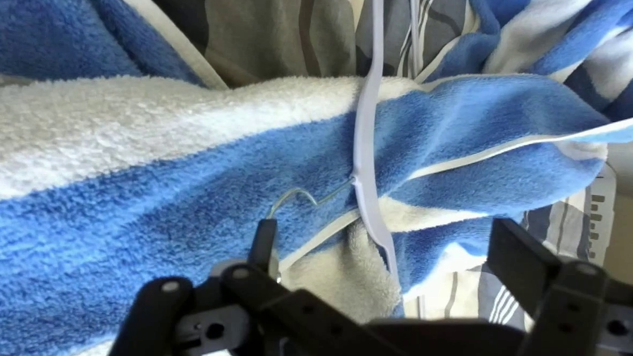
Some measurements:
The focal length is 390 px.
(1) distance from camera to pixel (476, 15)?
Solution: 41.1 cm.
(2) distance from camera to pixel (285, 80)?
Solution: 19.2 cm.
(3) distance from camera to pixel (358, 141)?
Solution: 23.4 cm.
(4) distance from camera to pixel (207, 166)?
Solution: 15.8 cm.
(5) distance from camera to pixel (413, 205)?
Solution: 29.5 cm.
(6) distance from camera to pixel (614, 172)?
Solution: 124.6 cm.
